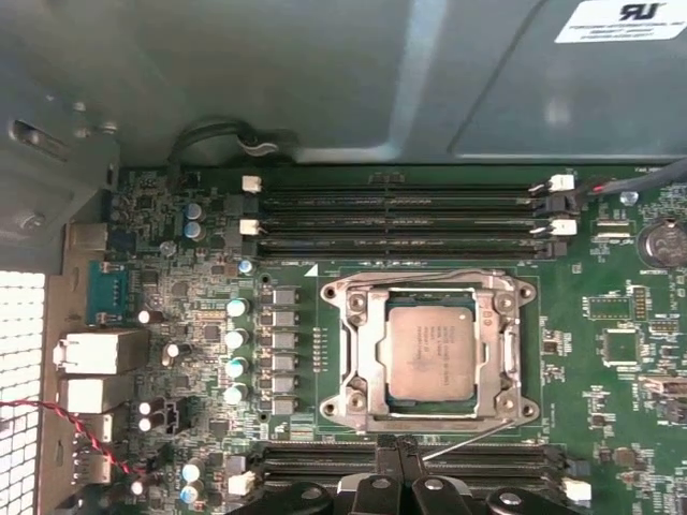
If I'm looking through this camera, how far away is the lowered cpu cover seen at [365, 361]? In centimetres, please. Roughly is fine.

Approx. 20 cm.

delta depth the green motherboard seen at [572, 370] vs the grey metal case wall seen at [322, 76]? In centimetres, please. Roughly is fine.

Approx. 6 cm.

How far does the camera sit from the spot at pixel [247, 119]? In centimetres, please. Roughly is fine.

Approx. 17 cm.

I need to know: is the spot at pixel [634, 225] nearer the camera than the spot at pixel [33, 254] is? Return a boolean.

False

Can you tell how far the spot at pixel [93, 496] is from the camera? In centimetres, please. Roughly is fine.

Approx. 19 cm.

